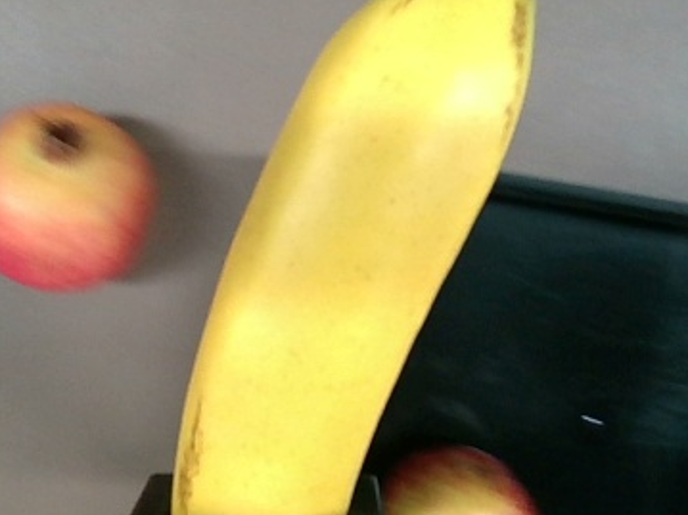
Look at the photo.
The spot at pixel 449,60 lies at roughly 11.3 cm from the camera.
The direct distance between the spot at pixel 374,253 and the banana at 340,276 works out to 0.7 cm.
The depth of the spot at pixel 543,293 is 37.0 cm.
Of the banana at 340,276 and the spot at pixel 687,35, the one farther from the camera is the spot at pixel 687,35.
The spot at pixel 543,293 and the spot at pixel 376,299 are 26.7 cm apart.
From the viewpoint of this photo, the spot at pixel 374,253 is 11.7 cm away.
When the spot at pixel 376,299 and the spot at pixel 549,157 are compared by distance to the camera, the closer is the spot at pixel 376,299.
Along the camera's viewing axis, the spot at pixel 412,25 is 11.4 cm out.
